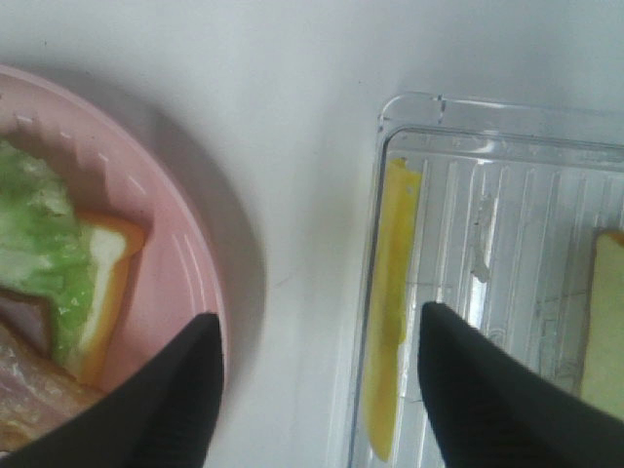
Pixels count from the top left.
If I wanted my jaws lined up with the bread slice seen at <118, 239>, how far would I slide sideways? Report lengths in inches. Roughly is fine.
Left 3 inches.
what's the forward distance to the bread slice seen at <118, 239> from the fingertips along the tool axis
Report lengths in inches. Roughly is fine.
About 3 inches.
